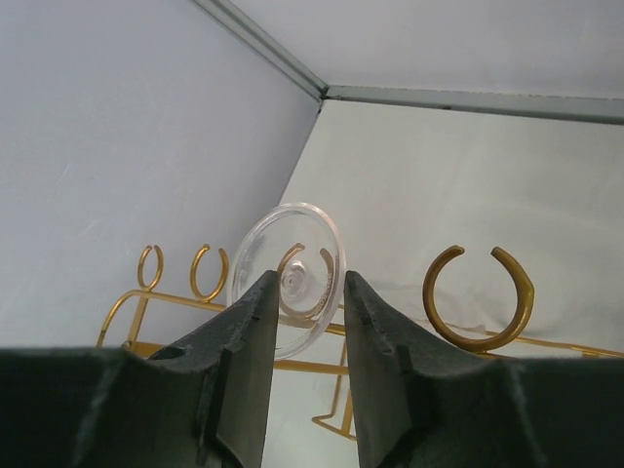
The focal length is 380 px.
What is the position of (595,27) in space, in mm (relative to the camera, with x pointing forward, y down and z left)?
(335, -183, -249)

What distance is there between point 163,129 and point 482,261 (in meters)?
0.507

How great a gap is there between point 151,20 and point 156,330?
0.521 metres

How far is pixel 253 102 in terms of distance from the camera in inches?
27.23

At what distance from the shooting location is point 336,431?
19.94 inches

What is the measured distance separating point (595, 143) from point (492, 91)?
0.487ft

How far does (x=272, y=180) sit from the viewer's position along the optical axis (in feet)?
2.537

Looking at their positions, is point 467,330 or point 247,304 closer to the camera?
point 247,304

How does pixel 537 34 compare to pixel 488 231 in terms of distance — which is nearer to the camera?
pixel 537 34

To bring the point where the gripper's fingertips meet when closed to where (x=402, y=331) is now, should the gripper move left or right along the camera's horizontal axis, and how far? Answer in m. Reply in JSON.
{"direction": "right", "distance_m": 0.022}

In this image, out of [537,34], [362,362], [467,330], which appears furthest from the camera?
[467,330]

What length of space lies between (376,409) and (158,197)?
63.1cm

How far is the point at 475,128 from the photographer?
0.504 metres

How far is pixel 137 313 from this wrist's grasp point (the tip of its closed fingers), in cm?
17.6

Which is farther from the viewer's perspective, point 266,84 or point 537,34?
point 266,84

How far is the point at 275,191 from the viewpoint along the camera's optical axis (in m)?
0.787

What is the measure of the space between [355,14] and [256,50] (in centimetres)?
23.7

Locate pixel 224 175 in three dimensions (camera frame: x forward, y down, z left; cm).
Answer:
(70.2, -10.6, 16.6)

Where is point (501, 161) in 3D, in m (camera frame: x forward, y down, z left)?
(0.468, -0.090, -0.231)

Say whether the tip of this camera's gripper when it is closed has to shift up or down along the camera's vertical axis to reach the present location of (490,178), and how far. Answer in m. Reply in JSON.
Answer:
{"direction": "up", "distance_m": 0.085}

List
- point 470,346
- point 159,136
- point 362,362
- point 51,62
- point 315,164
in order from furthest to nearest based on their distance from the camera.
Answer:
1. point 315,164
2. point 159,136
3. point 51,62
4. point 470,346
5. point 362,362

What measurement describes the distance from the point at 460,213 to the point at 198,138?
0.439 m

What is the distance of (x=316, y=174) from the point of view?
68.0cm

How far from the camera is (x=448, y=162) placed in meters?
0.516

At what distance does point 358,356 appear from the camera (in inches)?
3.94

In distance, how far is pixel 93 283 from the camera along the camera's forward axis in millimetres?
612

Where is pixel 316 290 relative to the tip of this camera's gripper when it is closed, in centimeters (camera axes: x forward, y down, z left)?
(1.5, 0.7, -0.2)
